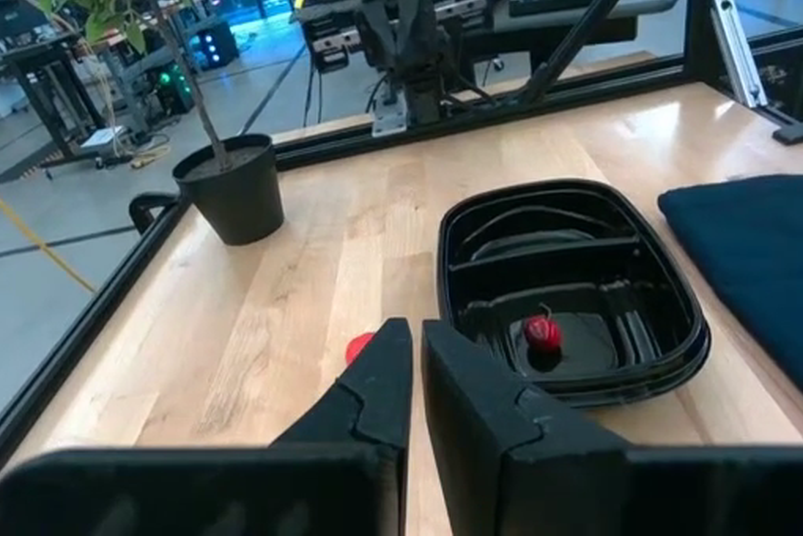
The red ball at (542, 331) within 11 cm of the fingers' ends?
no
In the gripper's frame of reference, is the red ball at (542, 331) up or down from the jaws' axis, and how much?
down 11.1 cm
